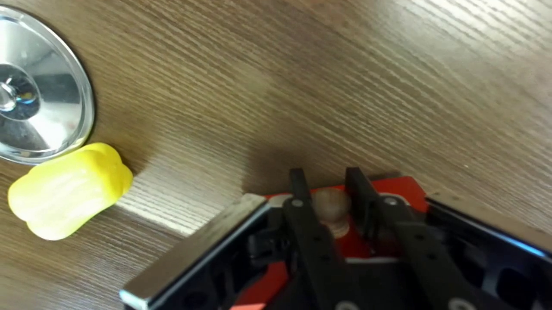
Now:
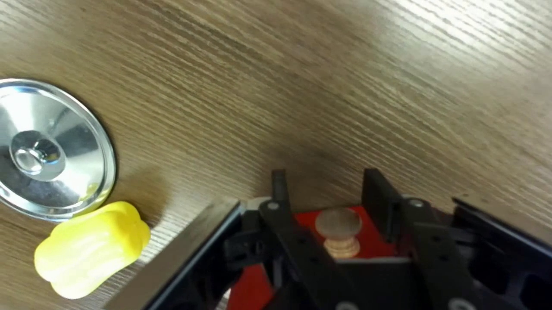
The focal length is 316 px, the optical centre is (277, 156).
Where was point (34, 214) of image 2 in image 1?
[9, 157]
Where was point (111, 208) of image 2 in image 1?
[89, 147]
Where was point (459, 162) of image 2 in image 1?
[455, 105]
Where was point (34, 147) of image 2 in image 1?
[7, 82]
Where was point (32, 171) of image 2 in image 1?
[5, 108]
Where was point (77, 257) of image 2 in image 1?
[54, 196]
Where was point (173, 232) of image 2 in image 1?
[157, 179]
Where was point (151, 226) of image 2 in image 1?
[134, 172]
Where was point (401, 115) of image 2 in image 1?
[396, 52]
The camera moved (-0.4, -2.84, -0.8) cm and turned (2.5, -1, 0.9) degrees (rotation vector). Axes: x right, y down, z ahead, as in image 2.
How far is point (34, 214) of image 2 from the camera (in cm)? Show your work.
Same point in image 1: (9, 157)
Lens distortion: small
Corrected for the turn = (9, 157) rotated by (-2.5, 1, -0.9) degrees = (18, 175)
Shift in y = 175 - 214 = -39 px
Pixels from centre = 175 - 156 = 19 px
Depth = (focal length * move down - pixels from centre * move ahead) / shift = (316 * (-2.84) - 19 * (-0.8)) / (-39) = (-897.44 - (-15.2)) / (-39) = -882.24 / (-39) = 22.6 cm
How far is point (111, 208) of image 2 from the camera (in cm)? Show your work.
Same point in image 1: (89, 147)
Lens distortion: small
Corrected for the turn = (89, 147) rotated by (-2.5, 1, -0.9) degrees = (96, 164)
Shift in y = 164 - 208 = -44 px
Pixels from centre = 164 - 156 = 8 px
Depth = (focal length * move down - pixels from centre * move ahead) / shift = (316 * (-2.84) - 8 * (-0.8)) / (-44) = (-897.44 - (-6.4)) / (-44) = -891.04 / (-44) = 20.3 cm
